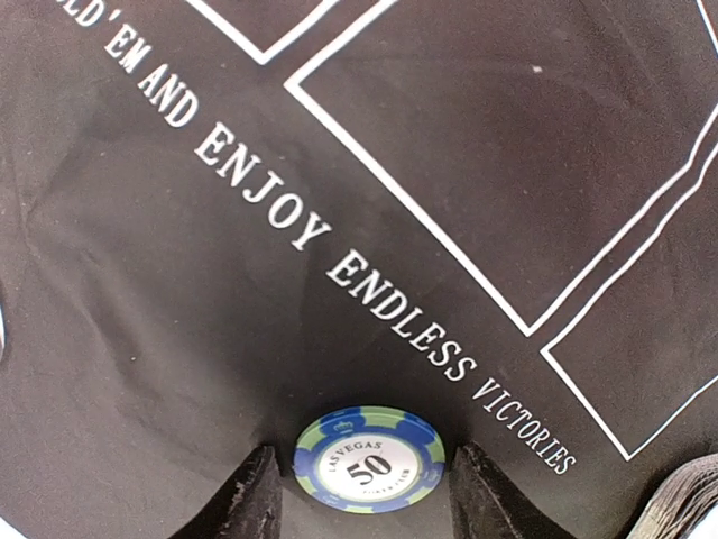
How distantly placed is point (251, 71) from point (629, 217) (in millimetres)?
86

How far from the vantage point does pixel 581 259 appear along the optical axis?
0.075 meters

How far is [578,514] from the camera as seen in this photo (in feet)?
0.345

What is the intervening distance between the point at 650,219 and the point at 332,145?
0.075 m

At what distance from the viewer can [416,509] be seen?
9.8 centimetres

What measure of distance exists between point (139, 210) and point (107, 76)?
31 mm

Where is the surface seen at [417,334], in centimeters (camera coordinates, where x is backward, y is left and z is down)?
(-7.9, -1.2, 1.4)

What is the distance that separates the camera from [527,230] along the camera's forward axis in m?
0.073

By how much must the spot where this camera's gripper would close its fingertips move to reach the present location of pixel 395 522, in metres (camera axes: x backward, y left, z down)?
(-0.007, -0.009, 0.026)

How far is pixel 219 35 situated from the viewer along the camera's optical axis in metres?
0.060

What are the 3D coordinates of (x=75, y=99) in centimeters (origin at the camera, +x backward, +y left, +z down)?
(-6.3, 6.3, -3.7)

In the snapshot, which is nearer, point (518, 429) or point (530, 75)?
point (530, 75)

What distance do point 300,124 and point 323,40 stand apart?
0.016 m

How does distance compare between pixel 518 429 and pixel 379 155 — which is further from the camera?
pixel 518 429

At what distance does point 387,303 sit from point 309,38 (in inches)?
2.11

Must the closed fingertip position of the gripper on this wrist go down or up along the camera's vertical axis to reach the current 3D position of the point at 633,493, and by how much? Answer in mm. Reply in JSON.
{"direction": "down", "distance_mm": 35}

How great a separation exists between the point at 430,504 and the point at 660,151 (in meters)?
0.113

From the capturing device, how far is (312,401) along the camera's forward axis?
84 mm

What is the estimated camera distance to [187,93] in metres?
0.064

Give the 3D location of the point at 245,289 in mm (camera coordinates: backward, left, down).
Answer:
(-76, 24, 4)

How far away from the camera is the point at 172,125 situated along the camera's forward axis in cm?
6.5

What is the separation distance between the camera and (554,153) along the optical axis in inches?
2.70

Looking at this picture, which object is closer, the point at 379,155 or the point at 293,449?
the point at 379,155

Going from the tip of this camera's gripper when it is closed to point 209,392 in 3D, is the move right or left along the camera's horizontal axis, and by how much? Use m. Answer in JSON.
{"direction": "left", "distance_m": 0.038}

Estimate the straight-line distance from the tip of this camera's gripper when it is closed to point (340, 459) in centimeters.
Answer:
1.3
